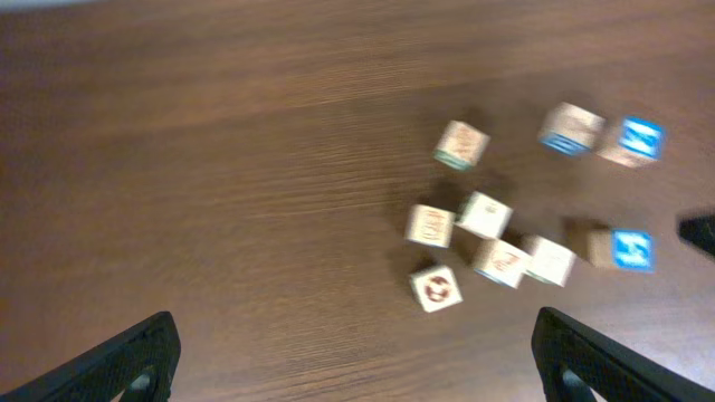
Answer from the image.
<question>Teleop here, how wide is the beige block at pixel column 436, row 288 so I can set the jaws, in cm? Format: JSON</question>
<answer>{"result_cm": 3.5}</answer>
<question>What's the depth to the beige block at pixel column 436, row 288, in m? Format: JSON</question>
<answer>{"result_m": 0.297}</answer>
